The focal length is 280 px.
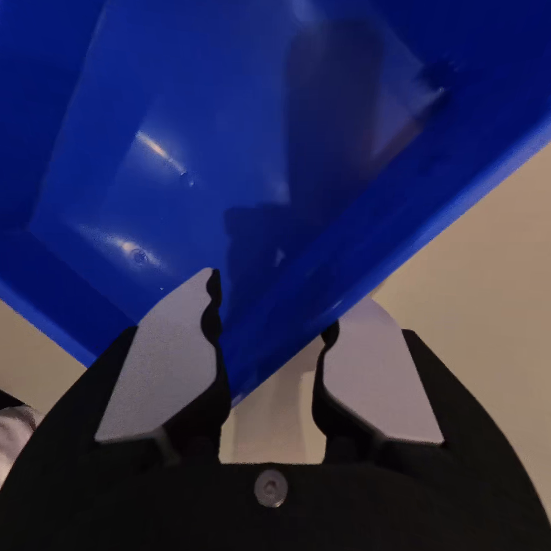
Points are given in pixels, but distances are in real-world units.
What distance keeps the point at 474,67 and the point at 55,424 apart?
0.626ft

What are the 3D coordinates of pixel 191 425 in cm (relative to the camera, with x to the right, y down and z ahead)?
(-2.0, 3.6, 6.3)

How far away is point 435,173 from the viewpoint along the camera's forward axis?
98mm

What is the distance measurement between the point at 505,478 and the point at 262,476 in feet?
0.16

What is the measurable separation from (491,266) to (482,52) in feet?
0.36

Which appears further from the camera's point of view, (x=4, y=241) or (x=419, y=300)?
(x=4, y=241)

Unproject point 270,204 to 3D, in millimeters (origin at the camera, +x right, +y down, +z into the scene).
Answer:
(-3, -46, 188)

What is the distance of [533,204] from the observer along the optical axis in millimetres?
157

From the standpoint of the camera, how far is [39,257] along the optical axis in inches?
9.01

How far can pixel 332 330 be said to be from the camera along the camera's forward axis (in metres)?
0.10

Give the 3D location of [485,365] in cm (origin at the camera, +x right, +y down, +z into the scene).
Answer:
(14.5, 6.3, 18.9)

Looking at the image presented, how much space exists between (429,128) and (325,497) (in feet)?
0.55

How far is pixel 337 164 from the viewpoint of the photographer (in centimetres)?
17.2

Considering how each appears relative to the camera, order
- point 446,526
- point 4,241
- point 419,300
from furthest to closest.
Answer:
point 4,241 → point 419,300 → point 446,526

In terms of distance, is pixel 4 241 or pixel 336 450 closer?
pixel 336 450

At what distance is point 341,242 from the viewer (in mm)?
132

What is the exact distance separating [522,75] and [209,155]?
0.505 feet

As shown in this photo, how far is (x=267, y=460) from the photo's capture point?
0.27 m

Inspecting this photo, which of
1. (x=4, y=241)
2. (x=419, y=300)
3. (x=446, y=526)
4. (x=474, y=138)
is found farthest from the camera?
(x=4, y=241)

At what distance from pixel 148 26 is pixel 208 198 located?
9.8 cm

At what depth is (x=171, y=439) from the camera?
0.06 m

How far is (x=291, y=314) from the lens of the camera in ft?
0.39
